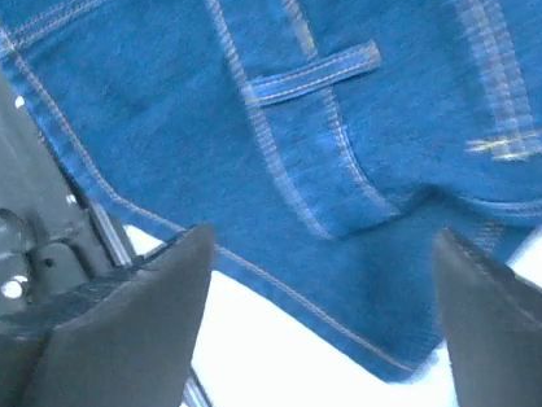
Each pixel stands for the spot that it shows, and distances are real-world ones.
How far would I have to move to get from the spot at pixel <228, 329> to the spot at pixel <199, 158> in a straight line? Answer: 10.8 centimeters
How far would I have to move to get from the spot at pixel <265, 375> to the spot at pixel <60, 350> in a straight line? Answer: 25.6 centimeters
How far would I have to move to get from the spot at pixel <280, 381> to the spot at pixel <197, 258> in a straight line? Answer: 20.3 centimeters
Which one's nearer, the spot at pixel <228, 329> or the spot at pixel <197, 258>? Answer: The spot at pixel <197, 258>
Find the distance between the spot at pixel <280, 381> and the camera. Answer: 31.5 centimeters
